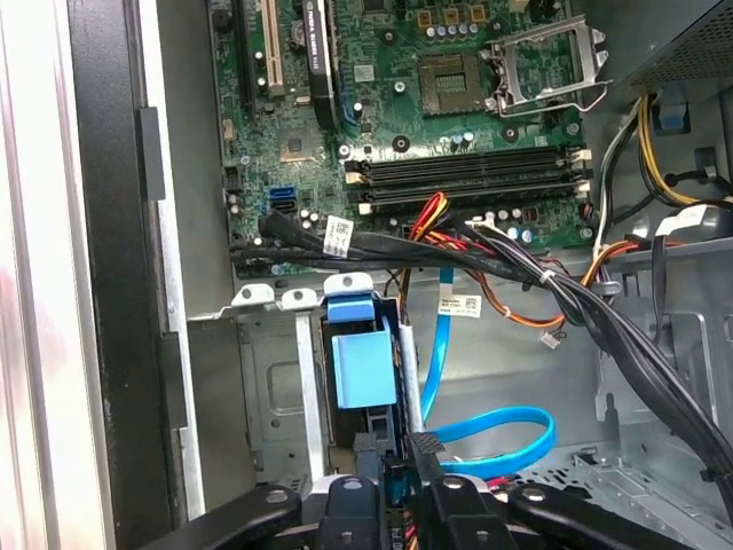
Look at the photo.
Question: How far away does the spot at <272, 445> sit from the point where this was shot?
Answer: 12.2 in

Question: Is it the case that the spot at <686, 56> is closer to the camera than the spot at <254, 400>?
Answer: yes

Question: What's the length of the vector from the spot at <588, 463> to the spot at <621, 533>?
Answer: 9.6 in

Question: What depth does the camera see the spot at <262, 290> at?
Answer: 6.3 in

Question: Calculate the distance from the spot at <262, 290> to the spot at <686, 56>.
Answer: 10.4 in

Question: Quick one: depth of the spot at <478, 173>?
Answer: 11.7 in

